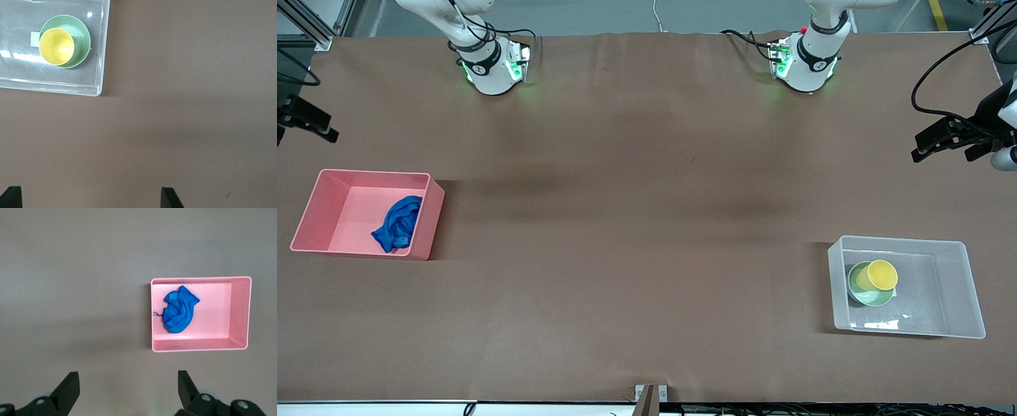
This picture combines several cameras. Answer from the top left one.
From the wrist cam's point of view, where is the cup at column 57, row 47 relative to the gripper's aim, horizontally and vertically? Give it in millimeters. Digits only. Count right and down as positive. [-98, -172]
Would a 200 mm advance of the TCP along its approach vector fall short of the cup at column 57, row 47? yes
